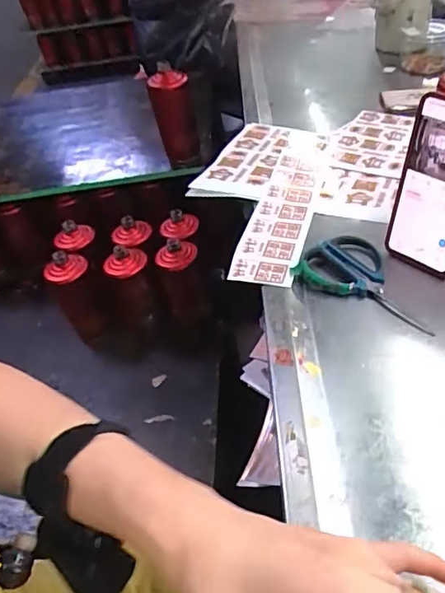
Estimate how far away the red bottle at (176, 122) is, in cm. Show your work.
Edges: (163, 63), (184, 168)
Real size: about 21.6 cm
Size in the image = sqrt((184 - 163)^2 + (168 - 63)^2) = 107 px
Focal length: about 520 px
Distance = focal length * real size / size in the image = 520 * 21.6 / 107 = 105.0 cm
